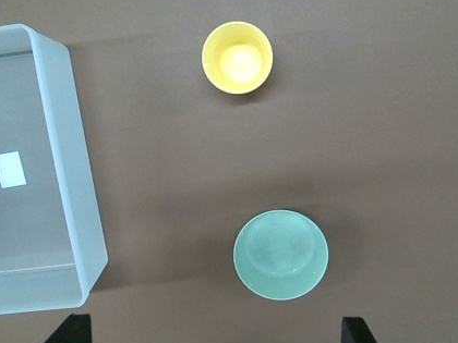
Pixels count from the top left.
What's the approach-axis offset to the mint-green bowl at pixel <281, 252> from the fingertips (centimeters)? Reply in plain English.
Along the tool axis, the mint-green bowl at pixel <281, 252> sits beyond the tool tip by 40.6 cm.
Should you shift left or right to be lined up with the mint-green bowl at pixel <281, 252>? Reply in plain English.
The mint-green bowl at pixel <281, 252> is positioned to the gripper's right.
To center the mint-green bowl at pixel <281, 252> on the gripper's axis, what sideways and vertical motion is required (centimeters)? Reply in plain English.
To center the mint-green bowl at pixel <281, 252> on the tool axis, the gripper moves 5.9 cm to the right and 9.4 cm down.
